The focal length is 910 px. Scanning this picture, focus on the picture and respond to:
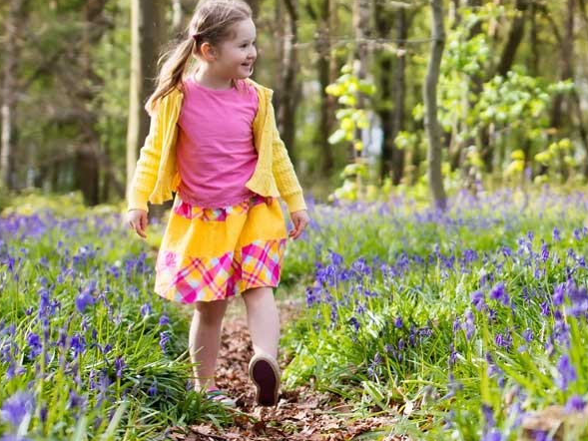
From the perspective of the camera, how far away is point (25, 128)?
2699 centimetres

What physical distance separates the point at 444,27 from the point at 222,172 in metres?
8.06

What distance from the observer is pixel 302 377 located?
17.4 ft

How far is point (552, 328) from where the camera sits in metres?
3.42

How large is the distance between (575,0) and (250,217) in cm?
2153

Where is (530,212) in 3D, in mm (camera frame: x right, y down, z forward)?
(2495, -95, 9448)

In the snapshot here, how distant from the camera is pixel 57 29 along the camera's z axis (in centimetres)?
2468

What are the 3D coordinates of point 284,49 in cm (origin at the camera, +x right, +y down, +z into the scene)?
(-19, -386, 2108)

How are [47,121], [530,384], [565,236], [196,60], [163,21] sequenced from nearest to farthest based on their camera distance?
[530,384], [196,60], [565,236], [163,21], [47,121]

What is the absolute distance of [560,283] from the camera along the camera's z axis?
159 inches

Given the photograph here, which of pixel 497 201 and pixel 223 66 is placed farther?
pixel 497 201

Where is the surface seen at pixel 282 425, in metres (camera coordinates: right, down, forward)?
(-0.06, 1.02, 4.56)

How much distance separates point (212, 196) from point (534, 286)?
5.63 feet

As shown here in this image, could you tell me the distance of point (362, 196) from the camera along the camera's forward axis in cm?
1380

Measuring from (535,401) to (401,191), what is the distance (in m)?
10.5

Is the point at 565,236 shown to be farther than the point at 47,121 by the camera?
No

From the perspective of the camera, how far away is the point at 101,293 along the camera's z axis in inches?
209

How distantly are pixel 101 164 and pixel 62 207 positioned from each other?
7190 mm

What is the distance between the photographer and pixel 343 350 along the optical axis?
5.01 metres

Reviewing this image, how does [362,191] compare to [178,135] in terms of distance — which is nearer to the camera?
[178,135]

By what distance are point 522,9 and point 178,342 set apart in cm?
1581

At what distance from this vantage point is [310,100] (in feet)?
121

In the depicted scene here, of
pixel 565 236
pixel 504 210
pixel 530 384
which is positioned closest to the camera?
pixel 530 384
